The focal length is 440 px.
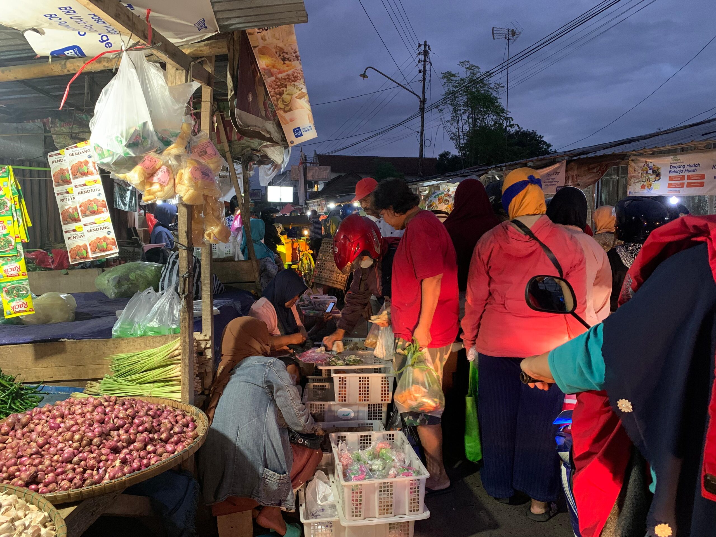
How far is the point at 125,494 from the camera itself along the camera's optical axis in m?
2.29

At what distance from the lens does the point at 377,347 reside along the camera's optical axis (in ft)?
12.0

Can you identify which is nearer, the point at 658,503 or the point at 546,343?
the point at 658,503

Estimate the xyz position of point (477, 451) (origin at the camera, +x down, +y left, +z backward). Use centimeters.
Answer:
(144, -94, -349)

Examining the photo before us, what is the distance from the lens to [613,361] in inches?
43.3

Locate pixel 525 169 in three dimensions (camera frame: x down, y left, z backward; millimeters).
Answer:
(-685, -1164, -3076)

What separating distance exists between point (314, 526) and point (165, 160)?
230 centimetres

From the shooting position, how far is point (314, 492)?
9.70ft

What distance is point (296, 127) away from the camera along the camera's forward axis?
13.8 feet

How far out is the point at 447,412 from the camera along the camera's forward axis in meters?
3.87

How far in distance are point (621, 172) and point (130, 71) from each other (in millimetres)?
9333

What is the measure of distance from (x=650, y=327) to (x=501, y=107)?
28.8 meters

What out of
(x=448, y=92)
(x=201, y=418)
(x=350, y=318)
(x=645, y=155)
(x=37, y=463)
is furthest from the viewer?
(x=448, y=92)

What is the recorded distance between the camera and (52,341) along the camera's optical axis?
3.05m

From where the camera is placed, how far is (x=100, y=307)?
4328 millimetres

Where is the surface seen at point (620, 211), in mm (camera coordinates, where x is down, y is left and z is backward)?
(-451, -2091, -3531)

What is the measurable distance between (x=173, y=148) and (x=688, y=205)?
360 inches

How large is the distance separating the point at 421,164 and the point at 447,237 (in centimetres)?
2129

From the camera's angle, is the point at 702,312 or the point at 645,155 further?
the point at 645,155

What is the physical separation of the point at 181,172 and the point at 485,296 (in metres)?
2.03

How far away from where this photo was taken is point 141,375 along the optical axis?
2.92 metres

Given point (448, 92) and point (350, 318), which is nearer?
point (350, 318)

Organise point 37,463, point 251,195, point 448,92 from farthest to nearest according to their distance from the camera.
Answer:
1. point 251,195
2. point 448,92
3. point 37,463
